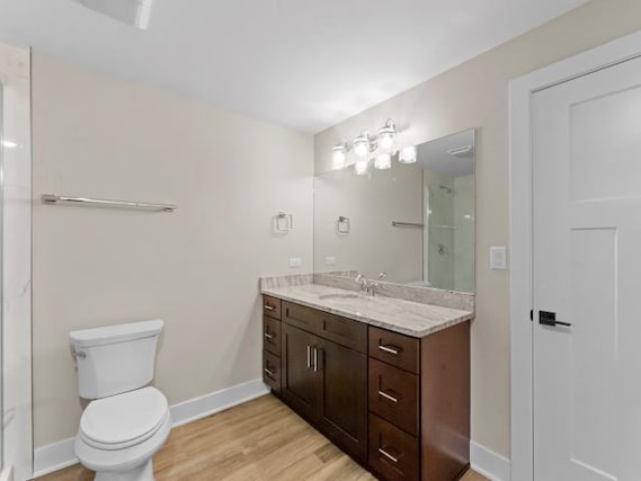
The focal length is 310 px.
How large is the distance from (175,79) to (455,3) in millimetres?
1702

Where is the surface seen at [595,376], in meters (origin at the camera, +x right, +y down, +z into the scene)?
(1.21, 0.60, 1.31)

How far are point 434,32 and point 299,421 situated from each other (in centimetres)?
253

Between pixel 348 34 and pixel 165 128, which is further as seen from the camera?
pixel 165 128

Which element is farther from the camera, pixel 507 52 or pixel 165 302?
pixel 165 302

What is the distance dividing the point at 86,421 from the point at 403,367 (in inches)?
60.6

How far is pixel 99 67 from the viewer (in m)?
1.94

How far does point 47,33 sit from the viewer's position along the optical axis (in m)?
1.63

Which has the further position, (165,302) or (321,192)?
(321,192)

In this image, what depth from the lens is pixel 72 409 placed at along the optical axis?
190 cm

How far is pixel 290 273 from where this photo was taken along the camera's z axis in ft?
9.30

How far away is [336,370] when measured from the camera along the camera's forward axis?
1875mm

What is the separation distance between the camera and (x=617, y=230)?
1.25m

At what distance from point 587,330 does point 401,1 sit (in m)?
1.68

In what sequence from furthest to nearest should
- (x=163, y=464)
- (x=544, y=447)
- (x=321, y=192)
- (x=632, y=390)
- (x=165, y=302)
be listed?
(x=321, y=192) → (x=165, y=302) → (x=163, y=464) → (x=544, y=447) → (x=632, y=390)

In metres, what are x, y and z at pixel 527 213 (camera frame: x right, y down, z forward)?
(1.04, -0.13, 1.51)

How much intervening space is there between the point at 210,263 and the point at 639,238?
245 centimetres

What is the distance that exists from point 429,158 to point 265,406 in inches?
87.0

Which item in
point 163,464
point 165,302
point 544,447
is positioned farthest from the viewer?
point 165,302

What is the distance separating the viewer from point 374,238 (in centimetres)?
249

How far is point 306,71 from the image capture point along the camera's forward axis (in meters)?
1.93

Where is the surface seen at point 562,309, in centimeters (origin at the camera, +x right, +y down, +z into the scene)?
(114, 32, 141)

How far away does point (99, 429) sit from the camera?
147cm
